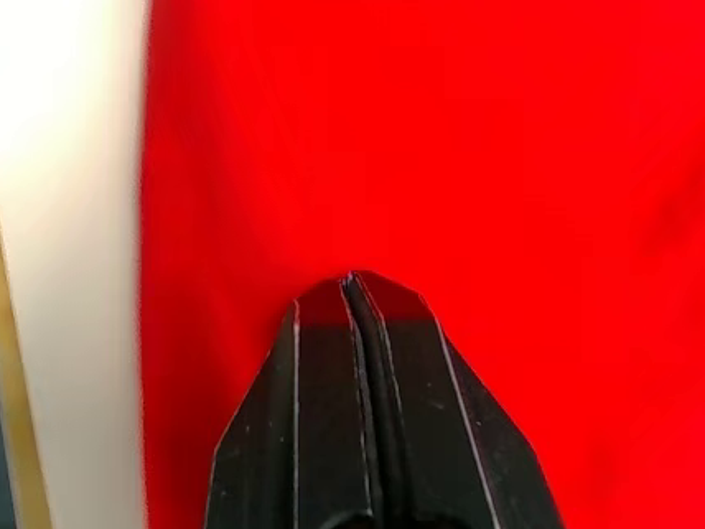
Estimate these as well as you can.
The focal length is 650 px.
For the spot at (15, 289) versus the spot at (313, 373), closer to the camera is the spot at (313, 373).
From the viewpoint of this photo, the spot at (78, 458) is 10 cm away.
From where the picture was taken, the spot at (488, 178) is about 12 cm away.
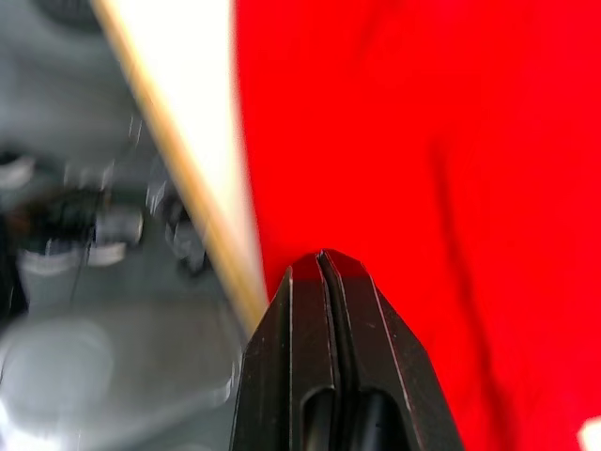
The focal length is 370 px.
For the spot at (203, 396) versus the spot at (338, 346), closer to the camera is the spot at (338, 346).
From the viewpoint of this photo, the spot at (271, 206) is 10 cm away.
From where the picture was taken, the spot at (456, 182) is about 11 cm away.
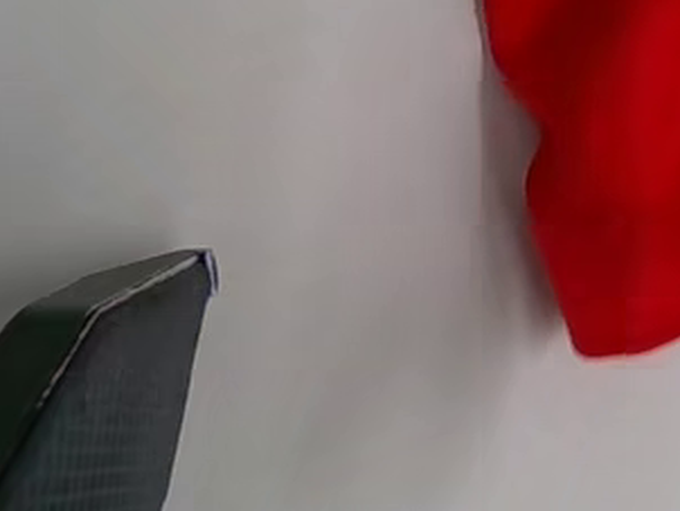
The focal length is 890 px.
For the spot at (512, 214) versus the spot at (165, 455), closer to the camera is the spot at (165, 455).
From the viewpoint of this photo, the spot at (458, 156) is 12 cm away.
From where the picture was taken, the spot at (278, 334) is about 11 cm away.
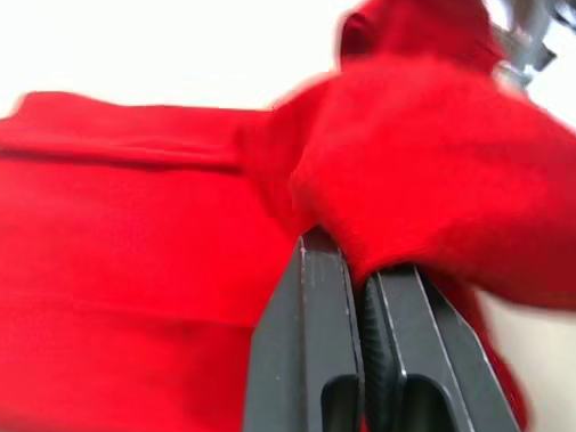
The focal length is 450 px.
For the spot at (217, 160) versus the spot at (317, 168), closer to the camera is the spot at (317, 168).
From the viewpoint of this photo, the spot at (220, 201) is 22 cm away.
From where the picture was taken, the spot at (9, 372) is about 16 cm away.
